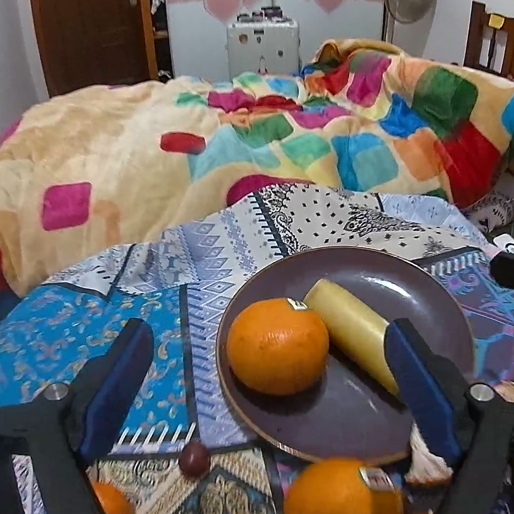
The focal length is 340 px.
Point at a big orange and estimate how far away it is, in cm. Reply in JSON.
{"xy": [279, 340], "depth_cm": 19.4}
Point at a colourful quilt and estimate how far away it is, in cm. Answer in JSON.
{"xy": [98, 166], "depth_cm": 52.0}
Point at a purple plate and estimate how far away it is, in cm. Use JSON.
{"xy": [346, 415], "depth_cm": 19.9}
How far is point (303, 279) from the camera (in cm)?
29.5
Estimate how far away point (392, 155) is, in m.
0.567
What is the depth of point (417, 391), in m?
0.074
